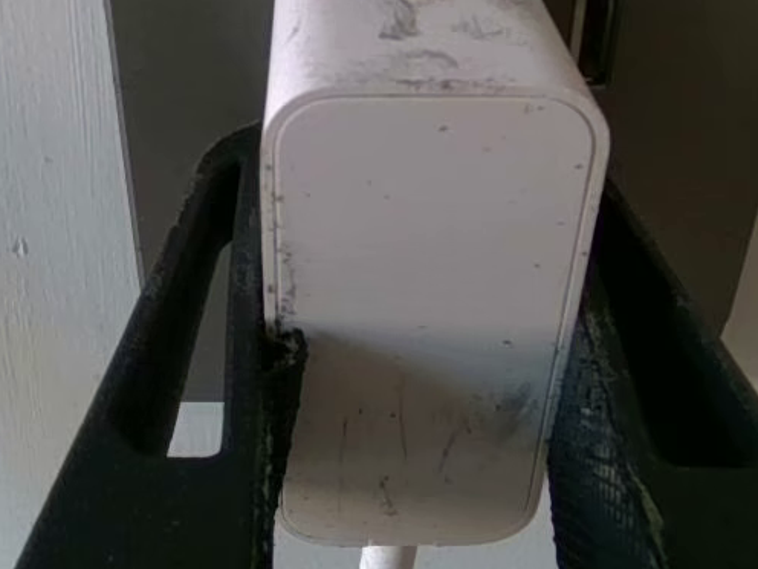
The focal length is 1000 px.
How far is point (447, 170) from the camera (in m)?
0.09
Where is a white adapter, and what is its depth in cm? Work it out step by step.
Location: (436, 132)
Edge pixels: (263, 230), (592, 230)
Size in the image = 592 - 263 = 329 px
Physical size ≈ 3.0 cm
Depth = focal length * physical size / size in the image = 1000 * 3.0 / 329 = 9.1 cm
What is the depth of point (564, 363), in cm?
9.9
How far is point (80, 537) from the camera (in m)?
0.07
